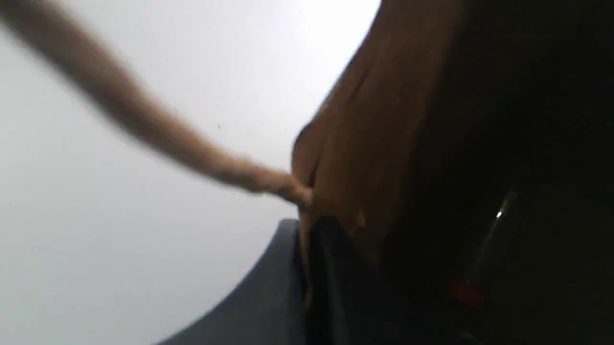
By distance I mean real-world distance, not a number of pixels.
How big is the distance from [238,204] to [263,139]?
6.2 cm

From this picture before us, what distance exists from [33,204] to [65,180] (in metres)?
0.028

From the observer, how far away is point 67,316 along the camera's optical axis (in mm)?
326

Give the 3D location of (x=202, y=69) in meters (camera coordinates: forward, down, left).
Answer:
(0.388, -0.070, 0.089)

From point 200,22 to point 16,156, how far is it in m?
0.187

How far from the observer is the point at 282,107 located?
0.398m

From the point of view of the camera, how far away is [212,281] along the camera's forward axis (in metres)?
0.355

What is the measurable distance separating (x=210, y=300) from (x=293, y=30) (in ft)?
0.832

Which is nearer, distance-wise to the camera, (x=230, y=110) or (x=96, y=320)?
(x=96, y=320)

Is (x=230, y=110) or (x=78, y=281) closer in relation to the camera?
(x=78, y=281)

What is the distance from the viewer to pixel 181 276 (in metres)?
0.350

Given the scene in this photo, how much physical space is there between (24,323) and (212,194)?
16.4 centimetres

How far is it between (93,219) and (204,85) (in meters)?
0.143

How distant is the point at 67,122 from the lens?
0.353m

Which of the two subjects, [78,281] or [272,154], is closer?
[78,281]

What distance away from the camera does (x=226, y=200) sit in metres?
0.370

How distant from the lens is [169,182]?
362mm

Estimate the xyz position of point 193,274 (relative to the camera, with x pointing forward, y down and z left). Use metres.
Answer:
(0.353, 0.103, 0.089)

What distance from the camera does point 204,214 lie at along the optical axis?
364 millimetres

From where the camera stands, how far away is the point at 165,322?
34.1cm

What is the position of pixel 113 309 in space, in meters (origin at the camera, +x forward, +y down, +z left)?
(0.335, 0.125, 0.145)
